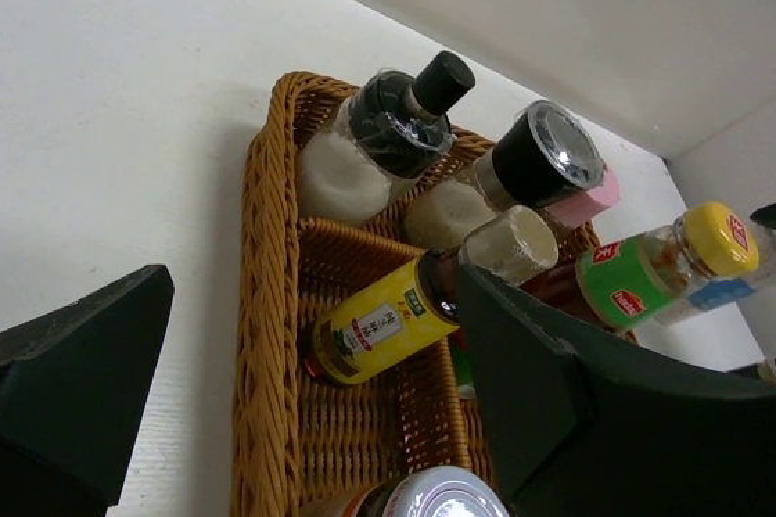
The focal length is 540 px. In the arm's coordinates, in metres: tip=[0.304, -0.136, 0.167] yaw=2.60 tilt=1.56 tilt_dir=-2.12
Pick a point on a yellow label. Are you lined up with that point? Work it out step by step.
Yellow label: pixel (385, 323)
Spot straight below the gripper: (146, 429)
Offset right in the image ≈ 0.081 m
Offset up in the image ≈ 0.040 m
Image right, in the arm's axes = (cos(yaw), sin(yaw)) = (cos(2.60), sin(2.60)) = (-0.857, 0.516)
Image up, in the arm's axes = (-sin(yaw), cos(yaw)) = (-0.516, -0.857)
Move = offset right × image right + offset up × image up = 0.081 × (-0.857, 0.516) + 0.040 × (-0.516, -0.857) = (-0.090, 0.008) m
Goal = tip + move = (0.304, -0.136) + (-0.090, 0.008) = (0.214, -0.128) m
Length of the move = √((-0.090)² + 0.008²) = 0.090 m
Lined up (within 0.02 m)? 0.090 ≥ 0.02, so no
